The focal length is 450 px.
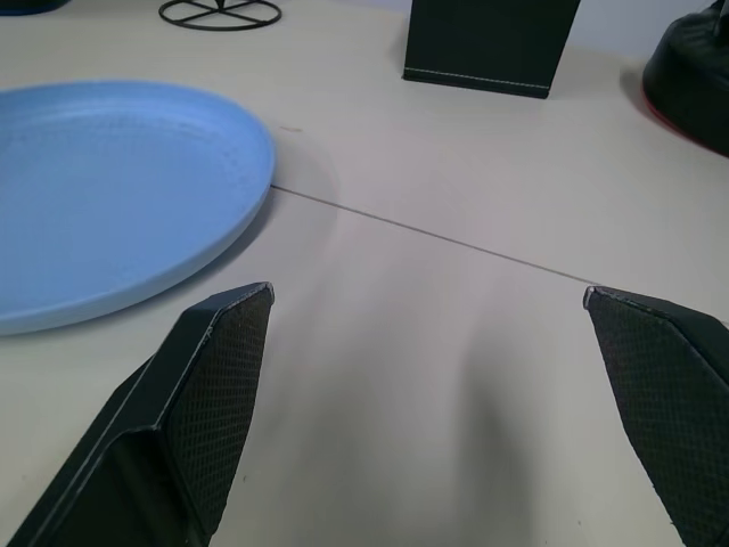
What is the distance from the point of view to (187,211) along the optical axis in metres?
0.22

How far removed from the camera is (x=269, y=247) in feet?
0.71

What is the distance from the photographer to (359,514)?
0.423ft

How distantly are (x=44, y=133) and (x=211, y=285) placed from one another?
167mm

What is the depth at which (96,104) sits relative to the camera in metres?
0.27

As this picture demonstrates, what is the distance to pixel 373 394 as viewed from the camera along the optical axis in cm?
16.0

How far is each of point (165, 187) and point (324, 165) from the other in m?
0.09

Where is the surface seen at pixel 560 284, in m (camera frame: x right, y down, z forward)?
(0.097, 0.006, 0.216)

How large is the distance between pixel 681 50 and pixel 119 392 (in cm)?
45.4

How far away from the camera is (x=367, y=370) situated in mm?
168

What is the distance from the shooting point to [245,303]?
0.08m

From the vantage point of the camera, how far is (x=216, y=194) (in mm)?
233

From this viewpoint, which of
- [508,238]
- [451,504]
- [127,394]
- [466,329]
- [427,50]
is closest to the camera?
[127,394]

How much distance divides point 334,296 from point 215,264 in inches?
2.20

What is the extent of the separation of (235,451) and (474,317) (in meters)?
0.14

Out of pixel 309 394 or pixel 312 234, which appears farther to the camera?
pixel 312 234

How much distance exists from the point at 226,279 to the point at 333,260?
0.05 meters

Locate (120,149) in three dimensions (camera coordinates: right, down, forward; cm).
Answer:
(-14.0, -7.2, 26.2)

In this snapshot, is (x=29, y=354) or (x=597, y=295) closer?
(x=597, y=295)

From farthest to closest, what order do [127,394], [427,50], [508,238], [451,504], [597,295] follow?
[427,50] → [508,238] → [451,504] → [597,295] → [127,394]

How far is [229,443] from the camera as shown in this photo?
0.08 meters

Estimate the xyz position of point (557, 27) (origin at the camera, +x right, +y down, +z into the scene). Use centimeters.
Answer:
(15.7, -19.4, 35.3)

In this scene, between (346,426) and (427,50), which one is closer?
(346,426)
